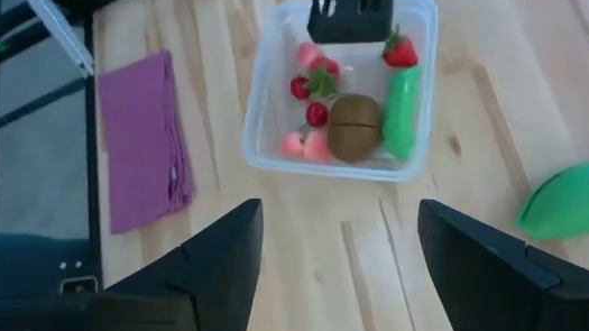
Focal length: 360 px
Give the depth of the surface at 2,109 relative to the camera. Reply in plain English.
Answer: It's roughly 202.5 centimetres from the lens.
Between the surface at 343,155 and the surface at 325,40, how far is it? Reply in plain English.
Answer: Around 12.9 centimetres.
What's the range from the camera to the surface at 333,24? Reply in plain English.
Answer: About 23.6 centimetres from the camera.
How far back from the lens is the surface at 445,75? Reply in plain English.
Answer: Roughly 34.9 centimetres from the viewpoint.
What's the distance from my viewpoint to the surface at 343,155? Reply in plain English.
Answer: 34.8 centimetres or so.
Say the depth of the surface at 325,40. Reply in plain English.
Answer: Looks like 24.8 centimetres.
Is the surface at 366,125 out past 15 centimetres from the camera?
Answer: Yes.
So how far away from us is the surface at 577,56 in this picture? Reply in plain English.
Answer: About 30.5 centimetres from the camera.
